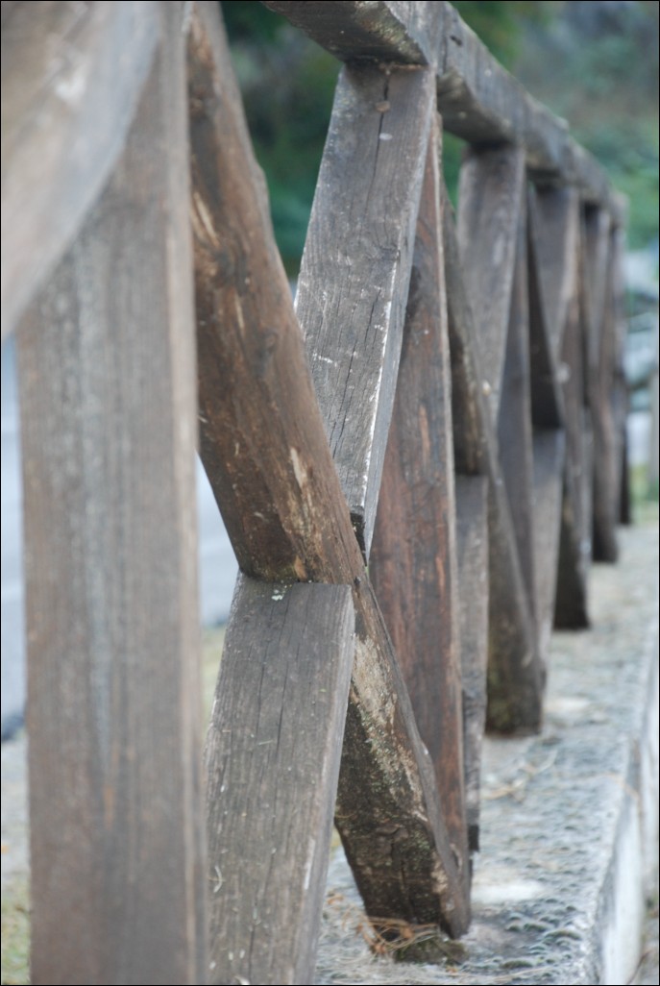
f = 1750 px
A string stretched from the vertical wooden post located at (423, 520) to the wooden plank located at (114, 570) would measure 74 cm.
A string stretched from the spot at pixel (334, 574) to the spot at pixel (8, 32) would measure 56 cm.
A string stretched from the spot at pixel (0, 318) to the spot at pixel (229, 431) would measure 29 cm.
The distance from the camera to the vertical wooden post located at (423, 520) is 192 cm.
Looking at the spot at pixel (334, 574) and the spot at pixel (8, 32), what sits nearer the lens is the spot at pixel (8, 32).
